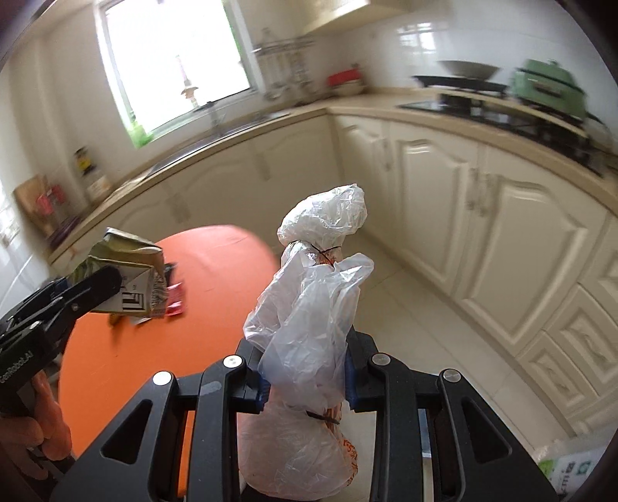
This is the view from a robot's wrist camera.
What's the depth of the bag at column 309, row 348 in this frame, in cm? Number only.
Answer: 8.2
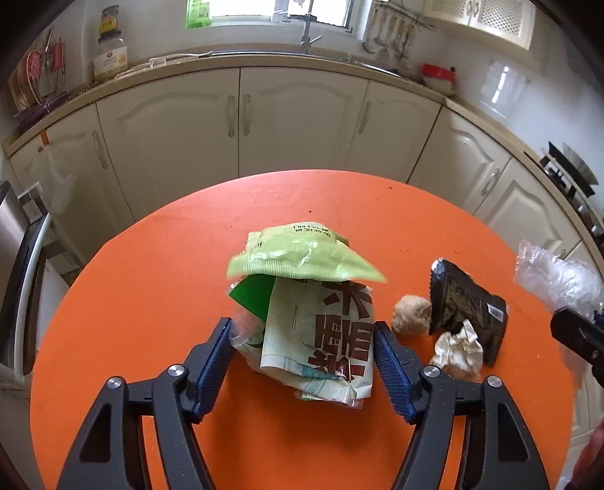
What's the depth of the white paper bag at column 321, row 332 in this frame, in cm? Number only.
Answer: 10.5
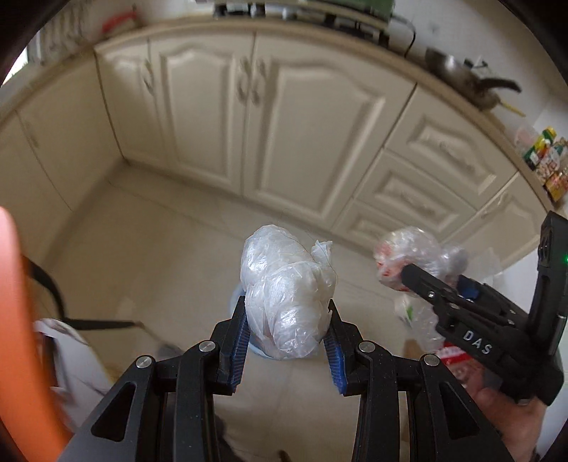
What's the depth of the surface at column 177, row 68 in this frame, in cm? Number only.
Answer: 25.7
